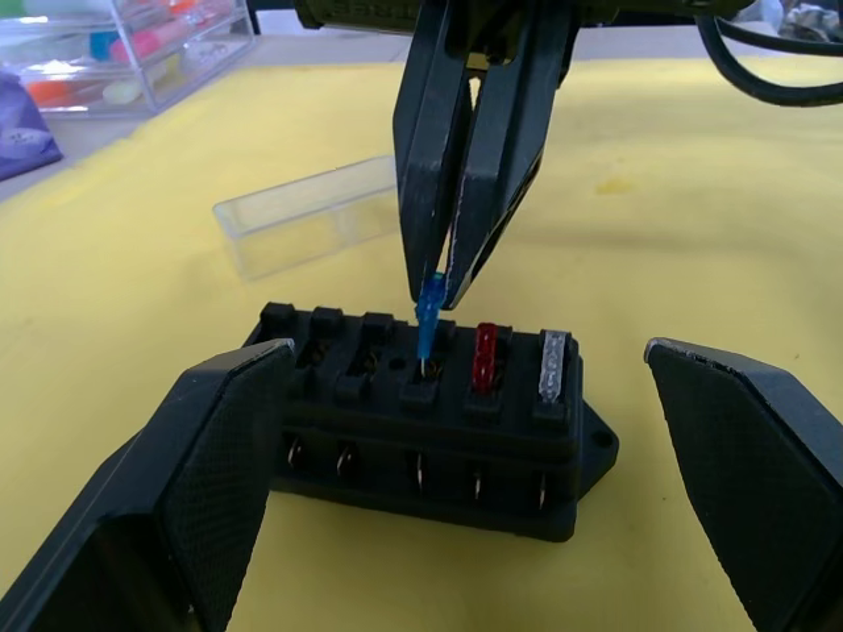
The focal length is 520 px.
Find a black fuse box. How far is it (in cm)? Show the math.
Position in the image: (397, 461)
Edge pixels: (418, 517), (440, 322)
Size in the image = √((440 - 418)² + (517 - 322)²) = 196 px
Physical size ≈ 4.9 cm
Depth = focal length × physical size / size in the image = 520 × 4.9 / 196 = 13.0 cm
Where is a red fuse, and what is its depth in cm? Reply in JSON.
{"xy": [486, 352], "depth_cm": 12.4}
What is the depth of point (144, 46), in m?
0.46
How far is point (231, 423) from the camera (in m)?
0.07
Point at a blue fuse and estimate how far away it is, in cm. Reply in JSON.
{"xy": [428, 323], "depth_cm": 11.8}
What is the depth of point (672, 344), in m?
0.09
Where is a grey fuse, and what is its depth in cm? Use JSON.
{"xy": [553, 362], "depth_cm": 11.9}
